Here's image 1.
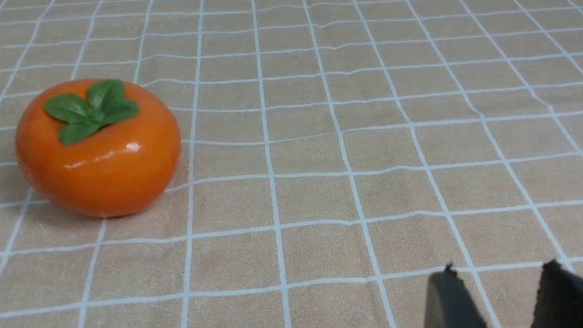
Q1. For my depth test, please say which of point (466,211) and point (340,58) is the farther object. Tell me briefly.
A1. Comparing how far point (466,211) and point (340,58) are from the camera, the farther is point (340,58).

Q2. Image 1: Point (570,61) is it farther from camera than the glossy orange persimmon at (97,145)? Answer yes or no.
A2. yes

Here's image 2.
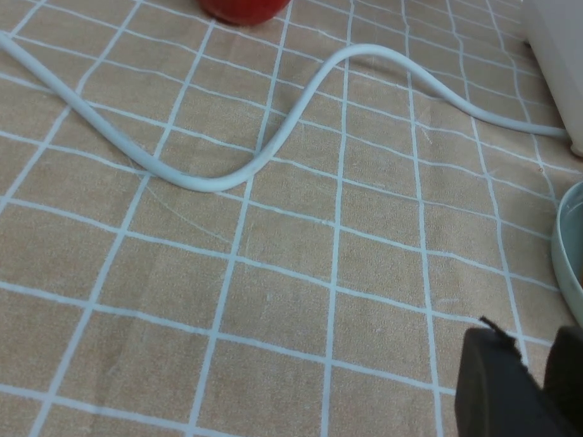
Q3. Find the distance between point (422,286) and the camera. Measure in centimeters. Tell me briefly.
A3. The estimated depth of point (422,286) from the camera is 27.7 cm.

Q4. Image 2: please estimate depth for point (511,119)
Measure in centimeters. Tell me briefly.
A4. Relative to the camera, point (511,119) sits at a depth of 40.5 cm.

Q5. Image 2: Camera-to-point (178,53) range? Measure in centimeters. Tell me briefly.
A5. Point (178,53) sits 33.5 cm from the camera.

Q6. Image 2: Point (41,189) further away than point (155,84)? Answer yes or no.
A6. no

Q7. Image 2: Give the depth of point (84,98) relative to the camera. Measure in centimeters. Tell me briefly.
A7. The range from the camera to point (84,98) is 28.1 cm.

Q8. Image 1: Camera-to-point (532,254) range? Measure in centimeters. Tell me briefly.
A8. Relative to the camera, point (532,254) sits at a depth of 28.2 cm.

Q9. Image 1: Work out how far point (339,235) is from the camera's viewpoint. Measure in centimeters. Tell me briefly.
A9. Point (339,235) has a depth from the camera of 29.4 cm.

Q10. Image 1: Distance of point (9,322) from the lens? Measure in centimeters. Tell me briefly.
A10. The z-distance from the camera to point (9,322) is 25.9 cm.

